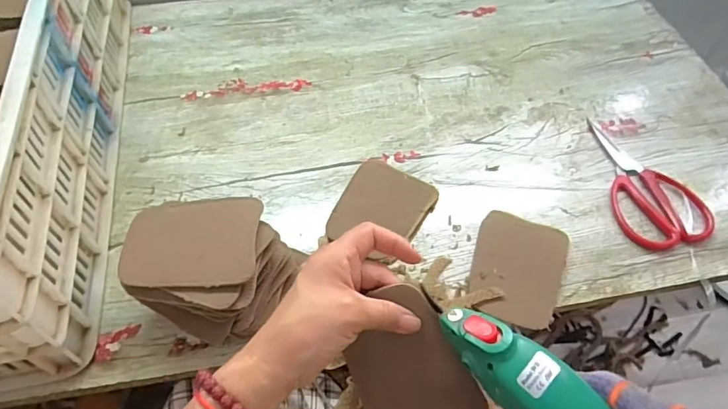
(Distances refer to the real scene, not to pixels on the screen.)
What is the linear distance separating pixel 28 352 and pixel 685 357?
3.775ft

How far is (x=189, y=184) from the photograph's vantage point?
0.56 metres

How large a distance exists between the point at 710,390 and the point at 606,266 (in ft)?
2.37

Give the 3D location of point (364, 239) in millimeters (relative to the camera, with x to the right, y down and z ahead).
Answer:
(0, 25, 342)

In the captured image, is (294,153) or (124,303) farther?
(294,153)

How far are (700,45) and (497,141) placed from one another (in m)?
0.95

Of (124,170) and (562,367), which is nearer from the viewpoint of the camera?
(562,367)

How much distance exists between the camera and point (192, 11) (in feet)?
2.56

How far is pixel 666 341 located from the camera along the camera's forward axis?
101.7cm

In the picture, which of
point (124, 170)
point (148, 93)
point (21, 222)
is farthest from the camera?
point (148, 93)

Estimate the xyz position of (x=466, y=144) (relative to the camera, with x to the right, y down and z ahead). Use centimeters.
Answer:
(12.9, -7.5, 59.8)

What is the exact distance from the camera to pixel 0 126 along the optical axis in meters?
0.35

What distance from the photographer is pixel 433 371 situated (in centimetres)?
33.6

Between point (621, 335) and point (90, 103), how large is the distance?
1074 mm

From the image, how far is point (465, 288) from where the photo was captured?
0.48 m

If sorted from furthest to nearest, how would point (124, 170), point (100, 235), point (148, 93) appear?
point (148, 93)
point (124, 170)
point (100, 235)

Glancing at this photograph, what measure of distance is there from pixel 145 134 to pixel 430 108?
370mm

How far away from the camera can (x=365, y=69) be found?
0.69 meters

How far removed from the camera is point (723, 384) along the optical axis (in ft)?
3.21

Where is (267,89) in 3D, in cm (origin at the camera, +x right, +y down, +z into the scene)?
(-13.3, -15.9, 66.0)

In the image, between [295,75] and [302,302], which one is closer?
[302,302]

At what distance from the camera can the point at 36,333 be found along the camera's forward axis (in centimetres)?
36.5

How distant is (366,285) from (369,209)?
19.2cm
